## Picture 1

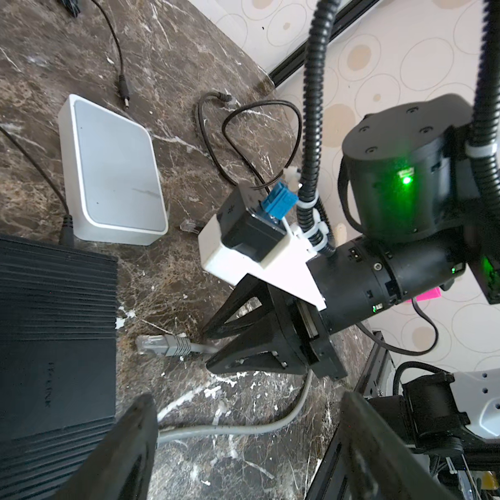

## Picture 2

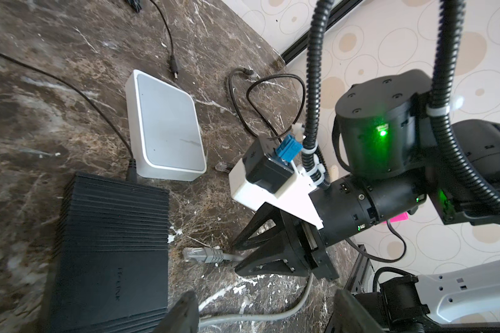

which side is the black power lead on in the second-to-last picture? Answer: left
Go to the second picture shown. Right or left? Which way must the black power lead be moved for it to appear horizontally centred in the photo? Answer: right
